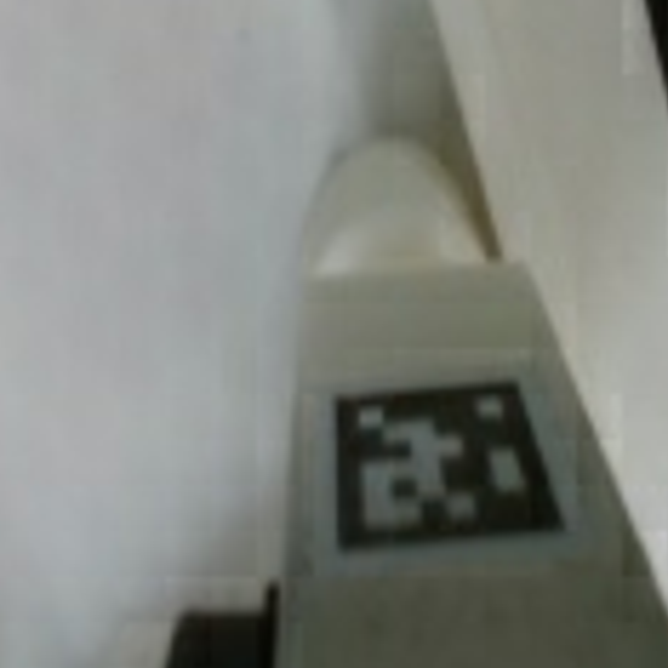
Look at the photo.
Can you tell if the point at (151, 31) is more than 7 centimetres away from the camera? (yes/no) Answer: yes
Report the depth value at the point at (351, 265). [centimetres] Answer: 13.2 centimetres
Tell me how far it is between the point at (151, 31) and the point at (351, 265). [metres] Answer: 0.045 metres
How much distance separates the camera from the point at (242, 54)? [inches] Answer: 6.0 inches
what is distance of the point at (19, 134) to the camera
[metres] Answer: 0.156 metres
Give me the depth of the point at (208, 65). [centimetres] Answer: 15.4 centimetres
